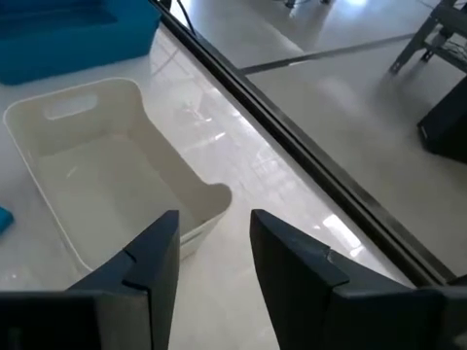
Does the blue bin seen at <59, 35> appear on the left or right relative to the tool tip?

left

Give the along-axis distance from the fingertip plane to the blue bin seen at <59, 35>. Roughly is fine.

33 cm

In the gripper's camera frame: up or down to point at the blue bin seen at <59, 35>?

up

